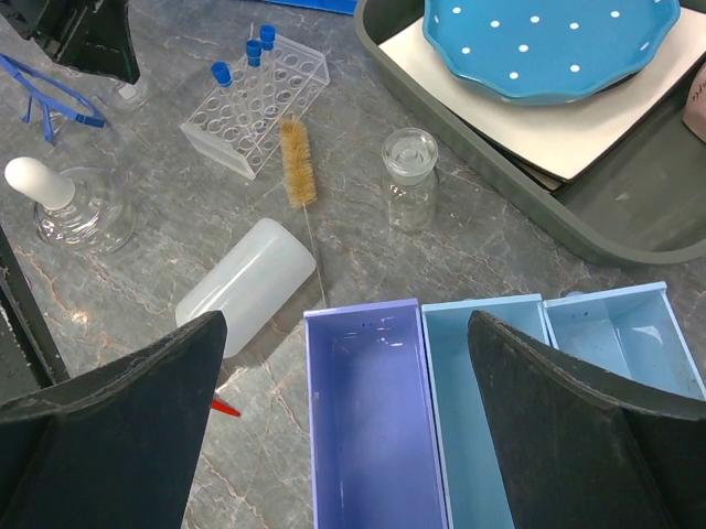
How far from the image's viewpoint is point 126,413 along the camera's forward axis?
85 mm

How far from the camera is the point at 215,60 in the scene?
46.3 centimetres

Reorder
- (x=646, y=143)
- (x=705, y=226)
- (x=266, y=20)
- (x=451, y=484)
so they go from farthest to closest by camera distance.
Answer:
(x=266, y=20), (x=646, y=143), (x=705, y=226), (x=451, y=484)

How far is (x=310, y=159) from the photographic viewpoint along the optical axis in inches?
15.92

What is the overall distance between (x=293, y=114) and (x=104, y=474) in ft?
1.241

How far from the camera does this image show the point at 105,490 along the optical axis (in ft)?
0.254

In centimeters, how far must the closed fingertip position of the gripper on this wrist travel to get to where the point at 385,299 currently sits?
20.5

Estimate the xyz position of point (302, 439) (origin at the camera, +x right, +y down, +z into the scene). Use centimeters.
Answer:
(-3.6, 13.0, 32.3)

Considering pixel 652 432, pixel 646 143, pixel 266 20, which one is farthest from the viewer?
pixel 266 20

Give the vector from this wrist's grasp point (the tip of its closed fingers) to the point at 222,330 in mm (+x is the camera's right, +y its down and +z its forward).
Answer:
(-43, 2, 1)

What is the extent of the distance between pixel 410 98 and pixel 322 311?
0.674 feet

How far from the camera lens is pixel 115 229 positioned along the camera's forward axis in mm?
378

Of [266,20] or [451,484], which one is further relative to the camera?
[266,20]

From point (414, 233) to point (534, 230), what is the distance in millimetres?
99

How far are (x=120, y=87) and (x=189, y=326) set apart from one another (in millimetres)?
447

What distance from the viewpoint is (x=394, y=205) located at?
342mm

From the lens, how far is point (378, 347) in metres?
0.333

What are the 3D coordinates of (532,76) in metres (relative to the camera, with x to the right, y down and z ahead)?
(0.147, -0.153, 0.346)

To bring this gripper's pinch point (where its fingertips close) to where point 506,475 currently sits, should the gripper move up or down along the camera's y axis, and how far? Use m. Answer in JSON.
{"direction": "down", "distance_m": 0.036}

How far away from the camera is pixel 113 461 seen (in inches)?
3.15

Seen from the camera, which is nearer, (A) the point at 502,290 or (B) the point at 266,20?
(A) the point at 502,290

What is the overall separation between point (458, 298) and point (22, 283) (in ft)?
1.304

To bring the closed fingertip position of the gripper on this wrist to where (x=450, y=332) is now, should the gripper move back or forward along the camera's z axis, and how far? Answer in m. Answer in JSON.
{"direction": "forward", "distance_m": 0.168}

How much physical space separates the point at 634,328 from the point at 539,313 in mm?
86

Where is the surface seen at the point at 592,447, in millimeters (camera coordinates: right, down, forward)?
(42, 32, 75)

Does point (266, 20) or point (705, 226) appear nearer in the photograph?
point (705, 226)

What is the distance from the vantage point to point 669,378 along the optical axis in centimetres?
26.4
